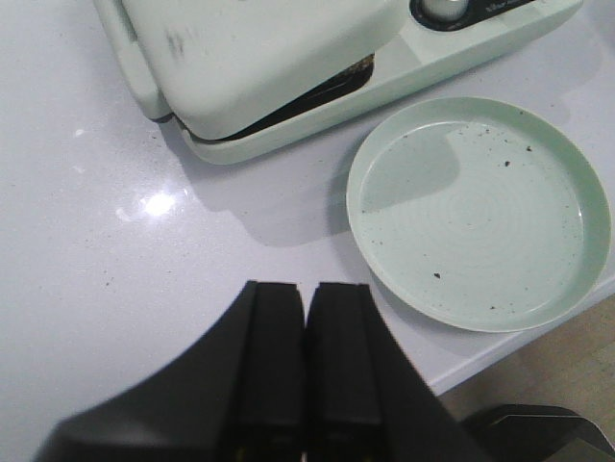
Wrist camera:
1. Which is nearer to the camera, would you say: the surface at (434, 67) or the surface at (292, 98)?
the surface at (292, 98)
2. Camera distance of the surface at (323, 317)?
roughly 9.8cm
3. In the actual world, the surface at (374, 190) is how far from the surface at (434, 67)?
roughly 10.1cm
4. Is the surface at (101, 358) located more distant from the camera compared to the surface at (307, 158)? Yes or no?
no
